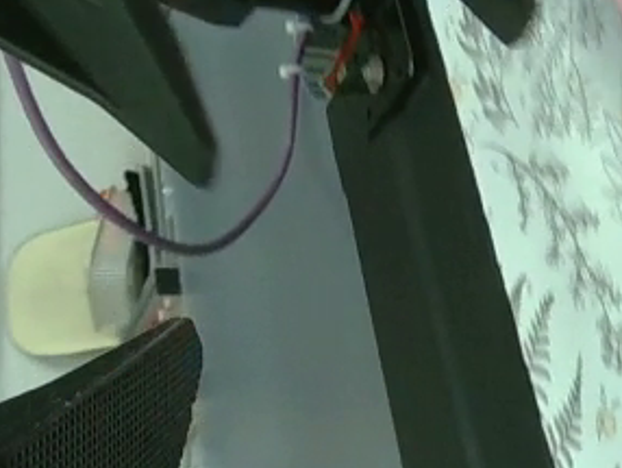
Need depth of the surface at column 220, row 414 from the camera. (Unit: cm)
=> Maybe 75.1 cm.
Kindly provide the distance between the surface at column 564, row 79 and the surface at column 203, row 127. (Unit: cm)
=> About 20.6 cm apart.
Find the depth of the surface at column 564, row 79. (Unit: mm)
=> I'd say 326 mm.
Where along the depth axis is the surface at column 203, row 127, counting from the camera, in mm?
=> 163 mm.
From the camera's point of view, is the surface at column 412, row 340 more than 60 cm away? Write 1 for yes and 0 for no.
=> 0
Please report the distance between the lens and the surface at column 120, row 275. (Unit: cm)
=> Close to 201.8 cm.
